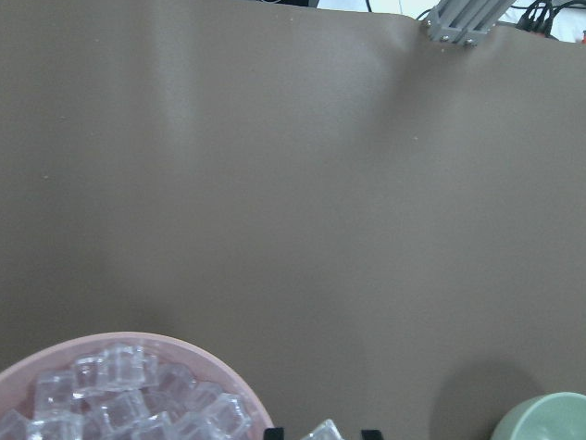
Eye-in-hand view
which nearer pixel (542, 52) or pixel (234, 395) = pixel (234, 395)
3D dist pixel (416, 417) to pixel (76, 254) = 12.6 inches
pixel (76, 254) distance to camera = 13.7 inches
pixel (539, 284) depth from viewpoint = 17.7 inches
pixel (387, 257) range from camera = 16.3 inches
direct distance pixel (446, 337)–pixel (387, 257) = 3.6 inches
